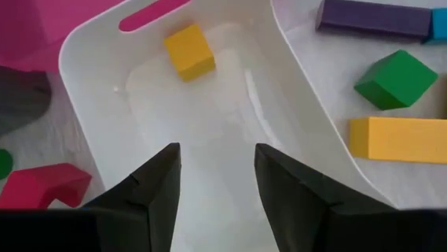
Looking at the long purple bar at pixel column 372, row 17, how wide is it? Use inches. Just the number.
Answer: 0.9
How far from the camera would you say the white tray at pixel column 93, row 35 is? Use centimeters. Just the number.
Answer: 16.5
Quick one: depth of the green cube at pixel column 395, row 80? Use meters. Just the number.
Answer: 0.176
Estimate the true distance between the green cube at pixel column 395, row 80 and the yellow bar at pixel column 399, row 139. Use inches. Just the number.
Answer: 1.6
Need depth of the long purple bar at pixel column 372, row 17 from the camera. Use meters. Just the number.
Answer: 0.199
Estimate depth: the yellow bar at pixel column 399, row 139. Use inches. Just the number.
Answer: 6.7
